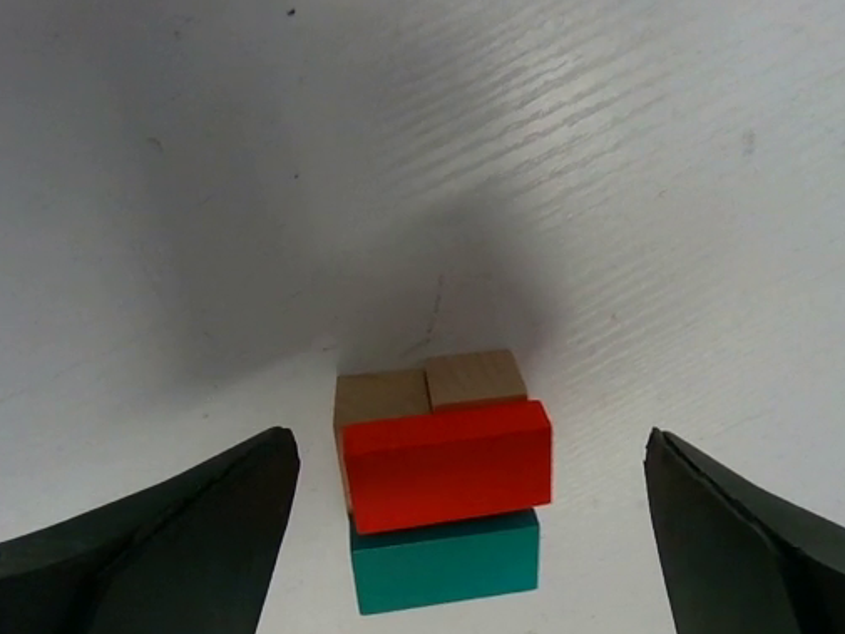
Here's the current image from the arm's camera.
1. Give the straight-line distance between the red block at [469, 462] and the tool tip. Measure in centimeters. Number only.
1.2
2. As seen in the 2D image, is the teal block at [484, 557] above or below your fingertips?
below
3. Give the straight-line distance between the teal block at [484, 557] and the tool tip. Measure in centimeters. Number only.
4.2
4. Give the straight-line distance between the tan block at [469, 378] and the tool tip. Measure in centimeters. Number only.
3.0
